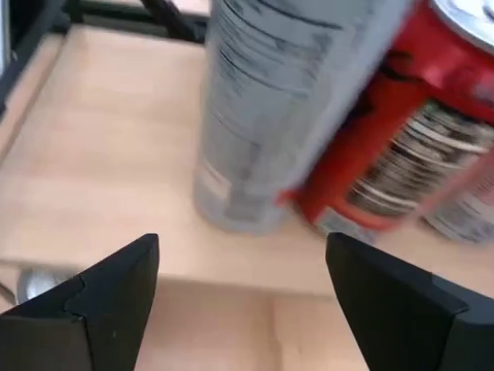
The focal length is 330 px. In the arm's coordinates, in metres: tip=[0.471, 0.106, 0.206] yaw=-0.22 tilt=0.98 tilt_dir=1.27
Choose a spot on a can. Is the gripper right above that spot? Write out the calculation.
Can: at (452, 98)
Where the gripper would land: (196, 354)
Error right in the image ≈ 0.063 m
Error up in the image ≈ 0.037 m
Image right, in the arm's axes = (cos(yaw), sin(yaw)) = (cos(-0.22), sin(-0.22)) = (0.976, -0.218)
Image up, in the arm's axes = (-sin(yaw), cos(yaw)) = (0.218, 0.976)
Move = error right × image right + error up × image up = 0.063 × (0.976, -0.218) + 0.037 × (0.218, 0.976) = (0.070, 0.022) m
Target = tip + move = (0.471, 0.106) + (0.070, 0.022) = (0.541, 0.128) m
Length of the move = √(0.070² + 0.022²) = 0.073 m
Lined up (within 0.02 m)? 0.073 ≥ 0.02, so no
